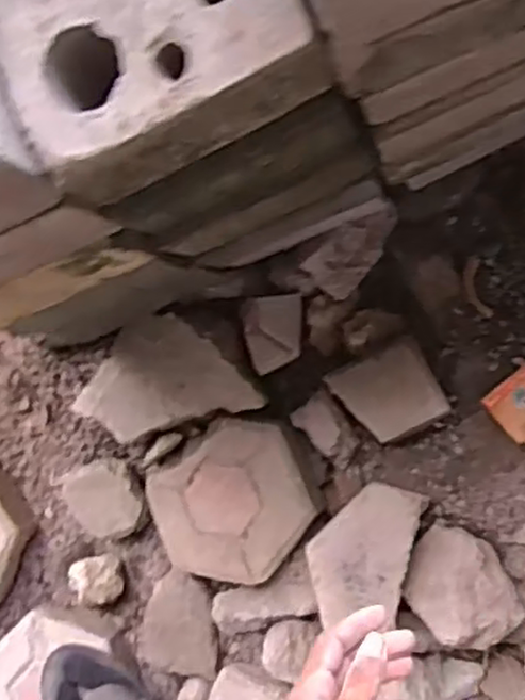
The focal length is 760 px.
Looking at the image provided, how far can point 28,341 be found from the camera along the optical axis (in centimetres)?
106.1

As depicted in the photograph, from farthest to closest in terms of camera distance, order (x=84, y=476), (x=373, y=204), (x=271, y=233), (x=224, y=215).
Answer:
(x=84, y=476)
(x=373, y=204)
(x=271, y=233)
(x=224, y=215)

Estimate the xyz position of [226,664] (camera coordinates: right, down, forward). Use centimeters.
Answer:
(-4.6, 40.8, 100.3)

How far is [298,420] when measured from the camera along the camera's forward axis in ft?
3.131

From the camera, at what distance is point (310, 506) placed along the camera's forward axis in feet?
3.054

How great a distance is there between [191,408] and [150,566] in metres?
0.233

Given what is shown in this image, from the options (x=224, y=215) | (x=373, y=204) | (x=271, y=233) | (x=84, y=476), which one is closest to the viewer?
(x=224, y=215)

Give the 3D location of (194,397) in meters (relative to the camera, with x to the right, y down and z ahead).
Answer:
(-0.084, 0.059, 0.951)

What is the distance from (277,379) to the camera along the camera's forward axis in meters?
0.972

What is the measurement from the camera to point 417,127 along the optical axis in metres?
0.675

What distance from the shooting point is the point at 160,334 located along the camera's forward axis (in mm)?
960

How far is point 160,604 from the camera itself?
0.992 m

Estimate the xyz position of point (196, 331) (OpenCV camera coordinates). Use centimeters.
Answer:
(-8.2, -2.3, 95.7)

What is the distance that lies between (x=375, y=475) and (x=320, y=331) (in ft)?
0.635

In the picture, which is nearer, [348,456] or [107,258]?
[107,258]

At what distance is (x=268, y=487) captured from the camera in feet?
3.069

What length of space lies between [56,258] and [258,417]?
36.7cm

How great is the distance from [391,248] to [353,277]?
65mm

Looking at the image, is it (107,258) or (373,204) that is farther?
(373,204)

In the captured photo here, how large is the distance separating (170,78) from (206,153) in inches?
3.06

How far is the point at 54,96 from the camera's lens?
1.653 feet

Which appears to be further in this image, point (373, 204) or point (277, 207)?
point (373, 204)

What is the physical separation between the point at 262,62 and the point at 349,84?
81mm
